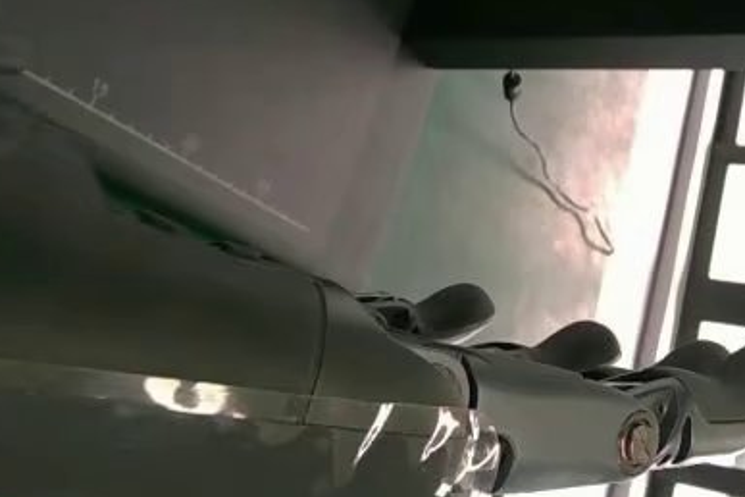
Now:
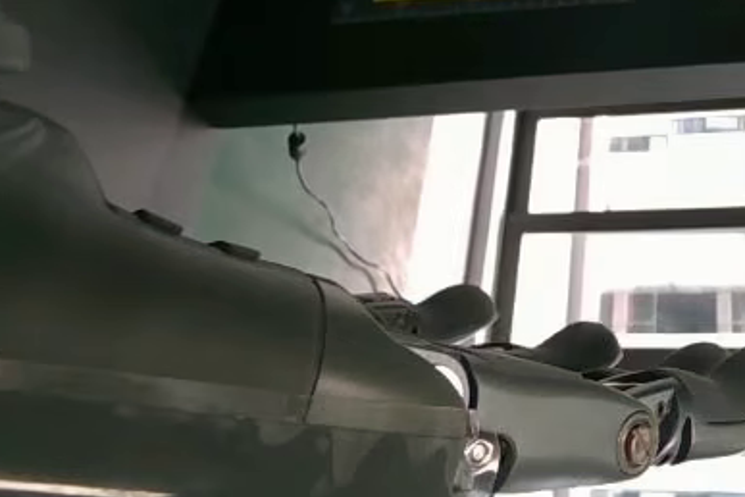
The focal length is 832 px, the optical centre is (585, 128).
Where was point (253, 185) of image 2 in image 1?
[469, 125]
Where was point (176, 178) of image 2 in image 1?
[389, 120]
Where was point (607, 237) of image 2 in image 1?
out of view
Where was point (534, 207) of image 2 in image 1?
[742, 138]
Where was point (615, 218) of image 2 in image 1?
out of view
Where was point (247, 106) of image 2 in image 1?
[462, 48]
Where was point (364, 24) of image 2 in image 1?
out of view
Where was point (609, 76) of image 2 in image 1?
out of view
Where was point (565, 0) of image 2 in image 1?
out of view
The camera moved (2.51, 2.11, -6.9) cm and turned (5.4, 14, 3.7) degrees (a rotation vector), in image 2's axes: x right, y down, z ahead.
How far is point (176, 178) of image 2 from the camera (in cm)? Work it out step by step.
Match in image 1: (389, 120)
Lens distortion: small
Without the rotation = (389, 120) rotated by (-5.4, -14, -3.7) degrees = (157, 223)
Shift in y = 223 − 178 = 45 px
Pixels from centre = 223 − 128 = 95 px
Depth = (focal length × move down − pixels from centre × move ahead) ÷ shift = (832 × 2.11 − 95 × (-6.9)) ÷ 45 = (1755.52 − (-655.5)) ÷ 45 = 2411.02 ÷ 45 = 53.6 cm
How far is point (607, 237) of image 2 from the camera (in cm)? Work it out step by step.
Match in image 1: out of view, so can't triangulate
Depth by eye ≈ 366.1 cm
